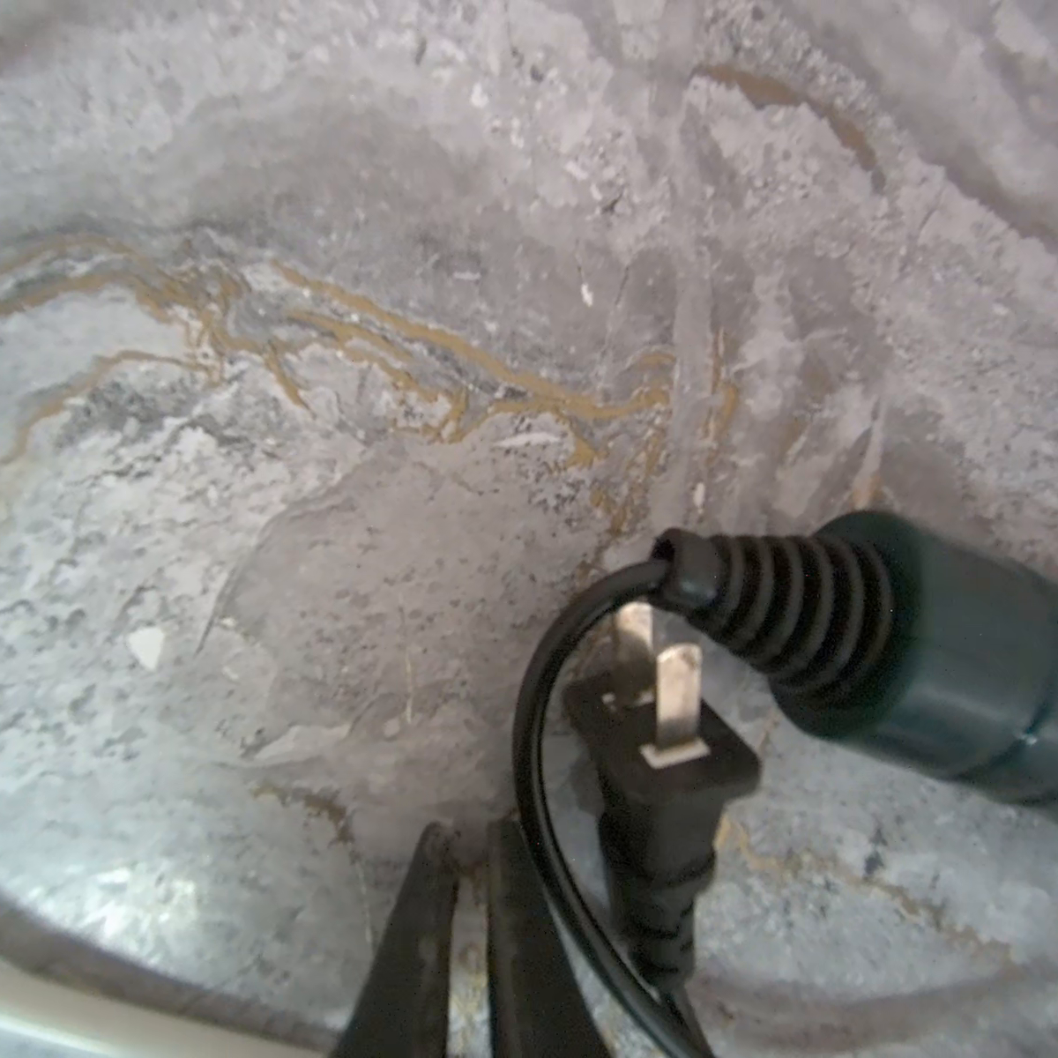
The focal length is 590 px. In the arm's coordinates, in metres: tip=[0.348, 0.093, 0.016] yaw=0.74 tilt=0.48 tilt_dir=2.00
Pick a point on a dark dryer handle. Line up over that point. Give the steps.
Dark dryer handle: at (1039, 679)
Spot straight below the gripper: (475, 840)
Gap right in the picture ≈ 0.074 m
Gap up in the picture ≈ 0.031 m
Picture right, in the arm's axes = (cos(yaw), sin(yaw)) = (cos(0.74), sin(0.74)) = (0.738, 0.674)
Picture up, in the arm's axes = (-sin(yaw), cos(yaw)) = (-0.674, 0.738)
Move = gap right × picture right + gap up × picture up = 0.074 × (0.738, 0.674) + 0.031 × (-0.674, 0.738) = (0.034, 0.073) m
Goal = tip + move = (0.348, 0.093) + (0.034, 0.073) = (0.382, 0.166) m
Distance to move = √(0.034² + 0.073²) = 0.081 m
Lined up to begin with (within 0.02 m)? 0.081 ≥ 0.02, so no
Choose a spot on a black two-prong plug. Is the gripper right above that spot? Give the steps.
Black two-prong plug: at (661, 733)
Spot straight below the gripper: (475, 840)
Gap right in the picture ≈ 0.025 m
Gap up in the picture ≈ 0.022 m
Picture right, in the arm's axes = (cos(yaw), sin(yaw)) = (cos(0.74), sin(0.74)) = (0.738, 0.674)
Picture up, in the arm's axes = (-sin(yaw), cos(yaw)) = (-0.674, 0.738)
Move = gap right × picture right + gap up × picture up = 0.025 × (0.738, 0.674) + 0.022 × (-0.674, 0.738) = (0.004, 0.033) m
Goal = tip + move = (0.348, 0.093) + (0.004, 0.033) = (0.352, 0.126) m
Distance to move = √(0.004² + 0.033²) = 0.033 m
Lined up (within 0.02 m)? 0.033 ≥ 0.02, so no
